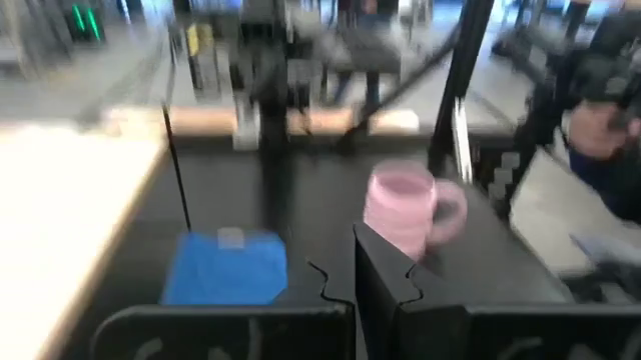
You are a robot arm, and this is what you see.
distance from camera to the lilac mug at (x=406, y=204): 14.9 inches.
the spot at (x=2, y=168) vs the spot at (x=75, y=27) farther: The spot at (x=75, y=27).
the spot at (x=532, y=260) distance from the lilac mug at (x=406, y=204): 9.0 inches.
